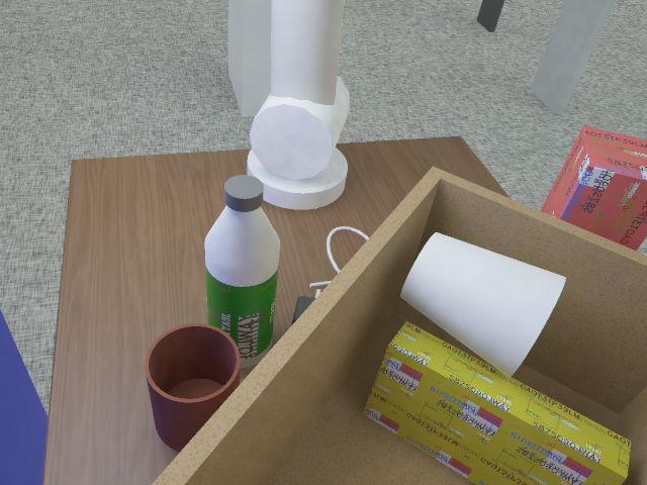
Which sits closer to the camera, the bottle seen at column 243, row 270 or point column 615, row 381, in this frame?

the bottle seen at column 243, row 270

The box seen at column 487, row 419 — depth? Give it in m.

about 0.429 meters

How far does point column 40, row 72 lie from the point of view of this shot? Give it in m.

about 2.301 meters

Where along the depth axis is the mug seen at column 189, row 375, counting from the camera? Give it in m.

about 0.502 meters

Of the cup seen at column 482, row 298 and point column 23, row 279, which sits deeper in the scene?

point column 23, row 279

how far is it the cup seen at column 482, row 298 to point column 615, row 381
Give it in m.

about 0.201 meters

What's the distance to point column 632, row 262 from the camera position? Give it in m.

about 0.449 meters

